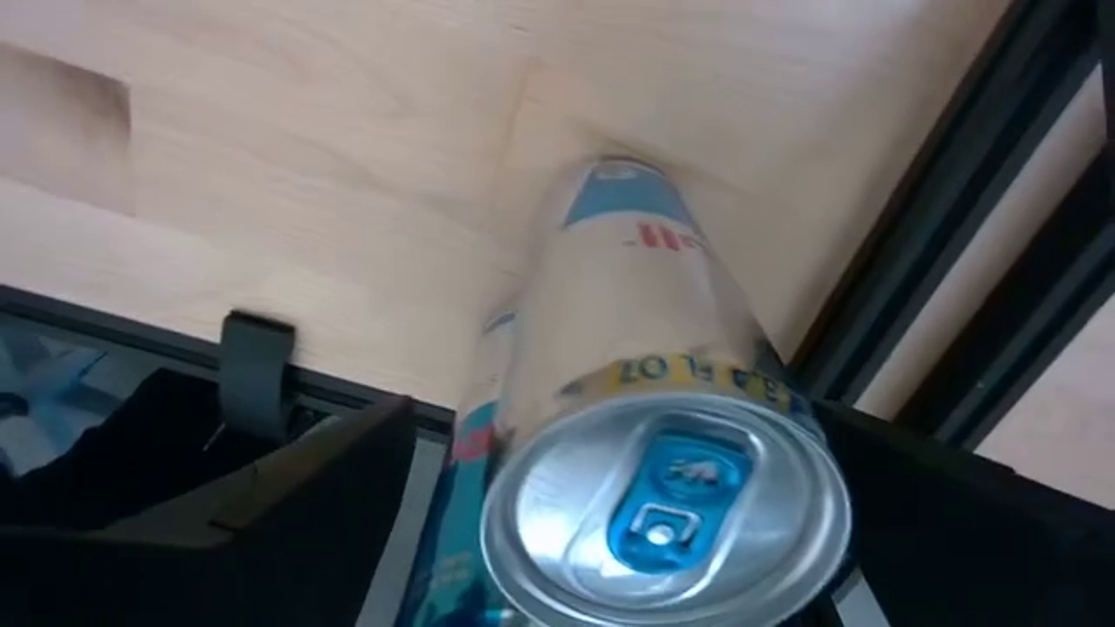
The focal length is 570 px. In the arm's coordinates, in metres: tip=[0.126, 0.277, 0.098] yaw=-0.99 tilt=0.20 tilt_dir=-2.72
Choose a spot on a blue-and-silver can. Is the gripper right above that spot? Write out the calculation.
Blue-and-silver can: at (668, 521)
Where the gripper would land: (612, 412)
Error right in the picture ≈ 0.006 m
Error up in the picture ≈ 0.006 m, after correcting for the viewing angle (in raw pixels, the point is below the landing spot)
Picture right, in the arm's axes = (cos(yaw), sin(yaw)) = (cos(-0.99), sin(-0.99)) = (0.549, -0.836)
Picture up, in the arm's axes = (-sin(yaw), cos(yaw)) = (0.836, 0.549)
Move = error right * picture right + error up * picture up = 0.006 * (0.549, -0.836) + 0.006 * (0.836, 0.549) = (0.008, -0.002) m
Target = tip + move = (0.126, 0.277) + (0.008, -0.002) = (0.134, 0.275) m
Distance to move = sqrt(0.008^2 + (-0.002)^2) = 0.008 m
Lined up (within 0.02 m)? 0.008 < 0.02, so yes
